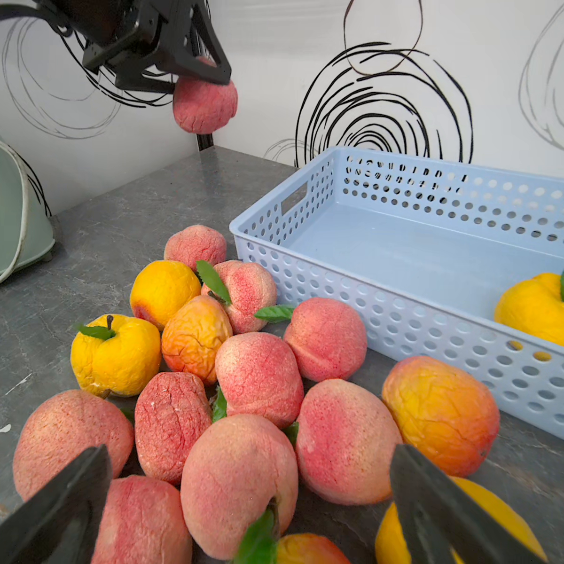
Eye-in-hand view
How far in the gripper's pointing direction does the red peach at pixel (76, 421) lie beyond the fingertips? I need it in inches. roughly 3.1 inches
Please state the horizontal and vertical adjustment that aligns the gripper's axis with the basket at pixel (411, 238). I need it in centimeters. right 20.9 centimeters, down 5.1 centimeters
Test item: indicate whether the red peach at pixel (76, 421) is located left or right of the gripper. left
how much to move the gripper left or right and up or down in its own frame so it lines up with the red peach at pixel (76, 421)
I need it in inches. left 4.4 inches, down 3.1 inches
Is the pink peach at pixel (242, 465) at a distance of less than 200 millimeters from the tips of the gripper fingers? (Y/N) Y
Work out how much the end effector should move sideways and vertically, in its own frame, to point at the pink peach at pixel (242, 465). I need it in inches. left 0.2 inches, down 2.6 inches
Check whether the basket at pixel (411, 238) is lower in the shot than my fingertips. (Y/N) N
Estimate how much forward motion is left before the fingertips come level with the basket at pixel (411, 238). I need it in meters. roughly 0.332 meters
